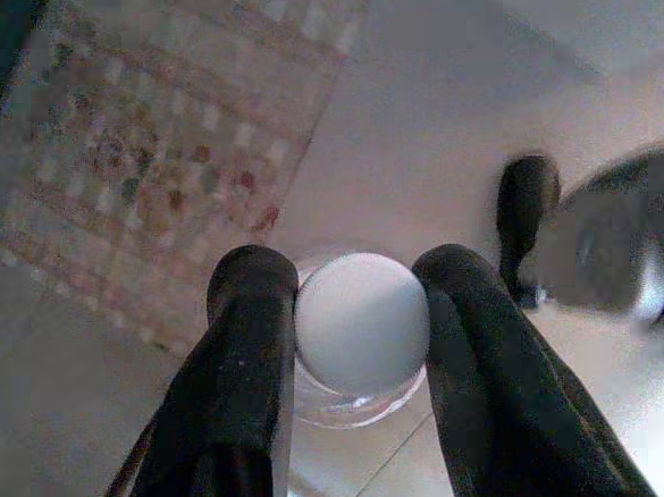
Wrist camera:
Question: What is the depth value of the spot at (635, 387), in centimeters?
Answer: 60.6 centimeters.

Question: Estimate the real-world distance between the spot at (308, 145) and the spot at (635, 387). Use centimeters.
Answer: 54.0 centimeters.

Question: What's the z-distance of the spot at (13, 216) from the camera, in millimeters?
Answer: 728 millimeters.

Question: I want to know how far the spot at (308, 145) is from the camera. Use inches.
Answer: 25.0 inches.

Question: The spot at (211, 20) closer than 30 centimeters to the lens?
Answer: No.

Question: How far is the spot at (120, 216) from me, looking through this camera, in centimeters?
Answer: 69.8 centimeters.

